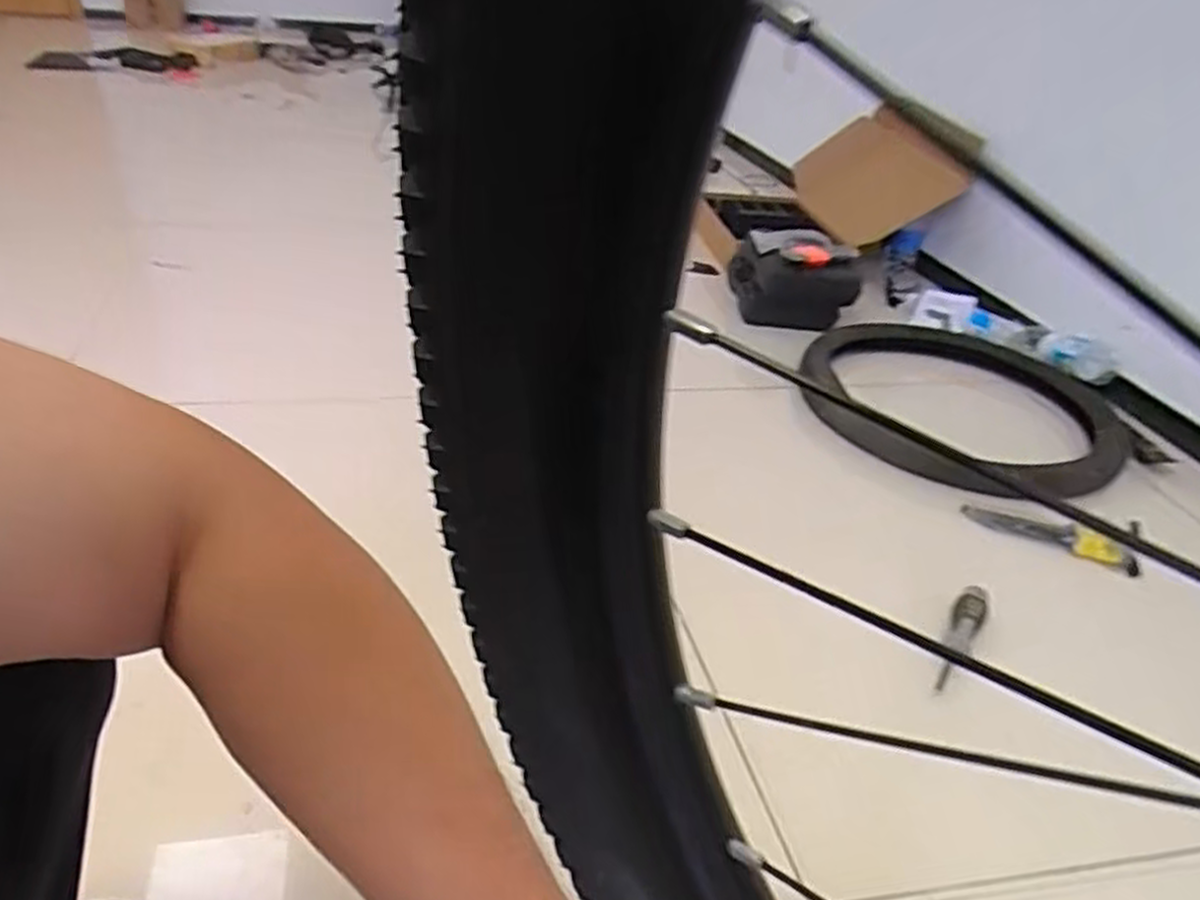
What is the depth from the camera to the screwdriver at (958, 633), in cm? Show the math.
Edge pixels: (984, 588), (934, 690)
Physical size across the line of sight ≈ 12.2 cm
Size in the image = √((984 − 934)² + (690 − 588)²) = 114 px
Focal length ≈ 780 px
Depth = focal length × physical size / size in the image = 780 × 12.2 / 114 = 83.5 cm
